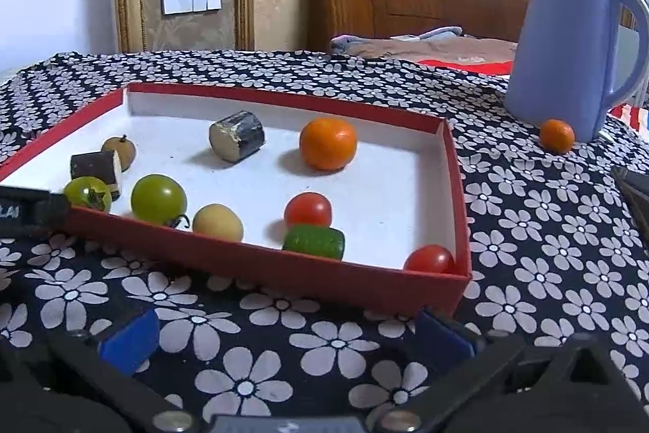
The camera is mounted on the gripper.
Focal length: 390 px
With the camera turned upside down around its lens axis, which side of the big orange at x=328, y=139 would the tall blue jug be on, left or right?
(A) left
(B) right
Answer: A
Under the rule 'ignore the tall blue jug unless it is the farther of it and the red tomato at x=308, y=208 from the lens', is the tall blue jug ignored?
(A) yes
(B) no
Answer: B
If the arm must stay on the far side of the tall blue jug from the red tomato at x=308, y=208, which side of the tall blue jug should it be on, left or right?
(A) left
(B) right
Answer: B
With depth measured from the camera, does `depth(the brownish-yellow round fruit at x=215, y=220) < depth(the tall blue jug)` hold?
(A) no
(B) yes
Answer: B
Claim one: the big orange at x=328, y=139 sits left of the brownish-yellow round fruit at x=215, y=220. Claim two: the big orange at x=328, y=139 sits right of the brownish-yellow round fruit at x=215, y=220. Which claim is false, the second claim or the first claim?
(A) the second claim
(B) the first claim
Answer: B
